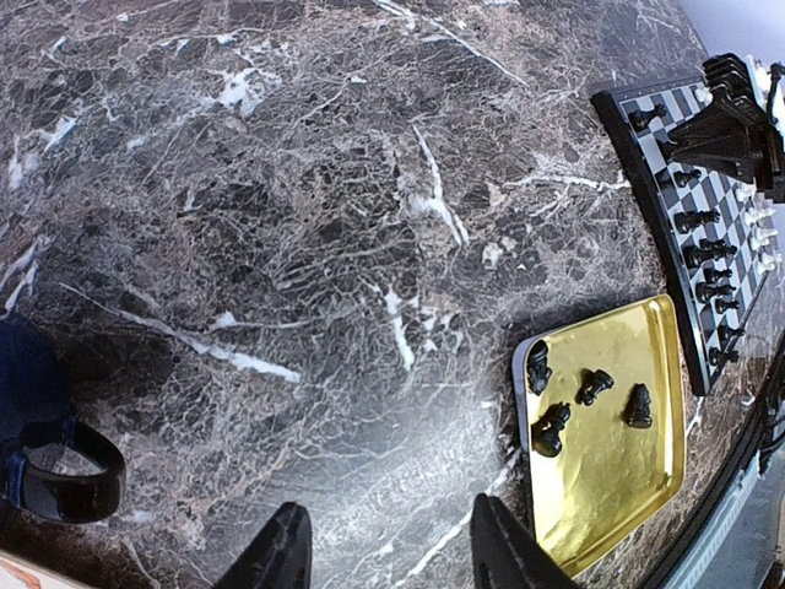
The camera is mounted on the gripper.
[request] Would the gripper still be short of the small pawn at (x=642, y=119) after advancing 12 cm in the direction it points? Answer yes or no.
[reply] Yes.
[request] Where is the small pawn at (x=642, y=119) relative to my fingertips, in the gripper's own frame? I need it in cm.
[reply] Right by 20.8 cm, up by 10.6 cm, forward by 25.1 cm.
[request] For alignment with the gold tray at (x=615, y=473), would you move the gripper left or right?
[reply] Right.
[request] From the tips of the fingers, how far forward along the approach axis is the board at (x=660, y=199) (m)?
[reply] 0.227 m.
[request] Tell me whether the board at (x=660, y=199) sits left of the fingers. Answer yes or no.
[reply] No.
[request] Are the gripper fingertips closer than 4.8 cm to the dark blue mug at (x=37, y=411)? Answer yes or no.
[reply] No.
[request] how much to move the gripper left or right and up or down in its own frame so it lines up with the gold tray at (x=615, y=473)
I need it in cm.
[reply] Right by 16.7 cm, down by 13.5 cm.
